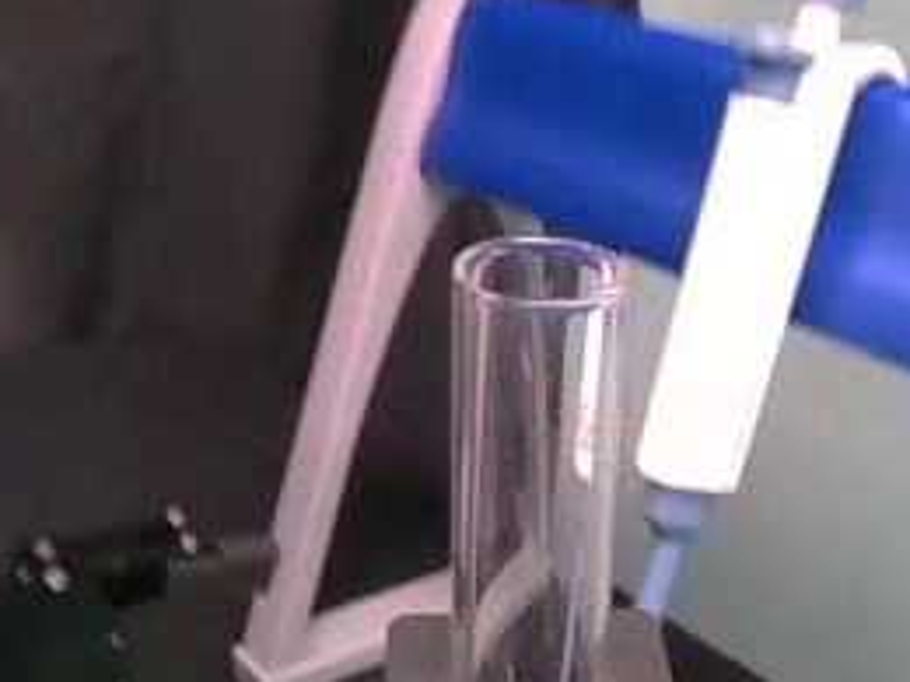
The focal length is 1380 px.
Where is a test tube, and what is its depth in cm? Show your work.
Position in the image: (502, 652)
Edges: (455, 588), (605, 591)
Size in the image = √((605 − 455)² + (591 − 588)²) = 150 px
True size ≈ 1.5 cm
Distance from the camera = focal length × true size / size in the image = 1380 × 1.5 / 150 = 13.8 cm
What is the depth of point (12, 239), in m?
0.79
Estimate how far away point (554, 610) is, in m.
0.14
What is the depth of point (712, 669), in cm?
56.4
